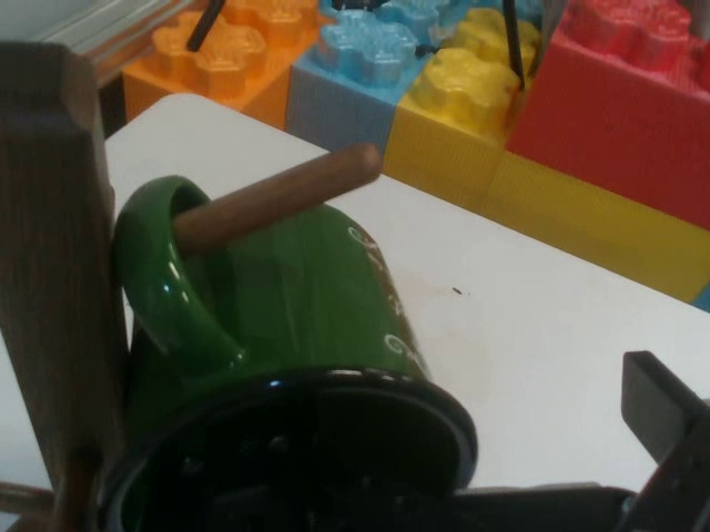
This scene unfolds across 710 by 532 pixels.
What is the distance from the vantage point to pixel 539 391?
475 mm

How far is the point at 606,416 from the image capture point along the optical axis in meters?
0.470

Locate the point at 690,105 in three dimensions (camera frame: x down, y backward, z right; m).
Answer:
(-0.175, -0.742, 0.367)

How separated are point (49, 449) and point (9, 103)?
0.109 meters

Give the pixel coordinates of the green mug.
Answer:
(301, 300)

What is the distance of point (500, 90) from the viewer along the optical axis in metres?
0.899

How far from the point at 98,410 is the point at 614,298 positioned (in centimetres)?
46.9

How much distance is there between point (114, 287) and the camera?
0.152 m

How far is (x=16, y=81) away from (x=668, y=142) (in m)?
0.788

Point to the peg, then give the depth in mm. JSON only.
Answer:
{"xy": [277, 196], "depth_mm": 139}

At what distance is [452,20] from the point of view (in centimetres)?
106.8

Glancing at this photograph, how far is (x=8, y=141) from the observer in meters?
0.115

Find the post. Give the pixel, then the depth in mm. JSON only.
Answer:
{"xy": [49, 254], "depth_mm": 134}

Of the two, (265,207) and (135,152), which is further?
(135,152)

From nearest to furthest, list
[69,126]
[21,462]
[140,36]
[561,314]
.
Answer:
[69,126]
[21,462]
[561,314]
[140,36]

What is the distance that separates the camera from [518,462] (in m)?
0.434

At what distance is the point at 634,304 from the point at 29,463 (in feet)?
1.477

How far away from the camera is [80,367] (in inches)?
6.29

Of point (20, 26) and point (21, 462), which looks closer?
point (21, 462)

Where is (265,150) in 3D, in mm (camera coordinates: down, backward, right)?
(-104, -606, -81)
